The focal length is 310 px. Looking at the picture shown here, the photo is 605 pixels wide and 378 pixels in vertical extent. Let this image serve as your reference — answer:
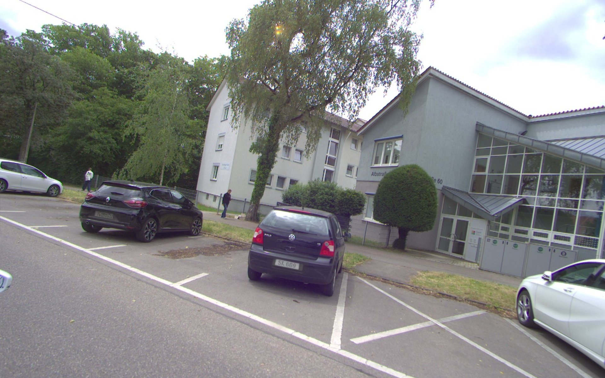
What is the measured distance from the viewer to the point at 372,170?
20.0m

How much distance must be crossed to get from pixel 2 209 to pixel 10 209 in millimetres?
179

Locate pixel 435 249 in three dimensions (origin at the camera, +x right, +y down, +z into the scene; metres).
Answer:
(7.51, 2.88, 17.75)

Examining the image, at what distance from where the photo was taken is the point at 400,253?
13.6 m

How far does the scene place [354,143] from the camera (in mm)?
31397

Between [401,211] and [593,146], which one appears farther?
[593,146]

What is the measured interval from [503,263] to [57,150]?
35539 millimetres

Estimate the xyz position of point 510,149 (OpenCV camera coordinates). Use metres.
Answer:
(11.31, -2.54, 17.04)

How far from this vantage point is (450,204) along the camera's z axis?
1811 cm

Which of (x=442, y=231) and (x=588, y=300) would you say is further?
(x=442, y=231)

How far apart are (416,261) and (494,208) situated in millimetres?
7053

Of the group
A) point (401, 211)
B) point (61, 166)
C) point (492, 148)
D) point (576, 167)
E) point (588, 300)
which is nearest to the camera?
point (588, 300)

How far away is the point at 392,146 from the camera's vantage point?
1907 centimetres

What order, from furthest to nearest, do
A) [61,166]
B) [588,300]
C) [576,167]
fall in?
[61,166] → [576,167] → [588,300]

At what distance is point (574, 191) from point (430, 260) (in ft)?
41.8

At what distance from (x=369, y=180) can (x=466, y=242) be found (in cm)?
668

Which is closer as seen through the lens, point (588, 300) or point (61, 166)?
point (588, 300)

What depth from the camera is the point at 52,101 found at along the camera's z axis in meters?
20.2

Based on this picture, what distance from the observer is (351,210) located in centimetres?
1468

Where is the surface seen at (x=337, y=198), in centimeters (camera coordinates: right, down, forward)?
(163, 5, 1531)

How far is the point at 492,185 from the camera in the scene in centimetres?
1969

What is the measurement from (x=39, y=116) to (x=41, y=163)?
11.4 meters

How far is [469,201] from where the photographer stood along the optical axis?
54.2ft
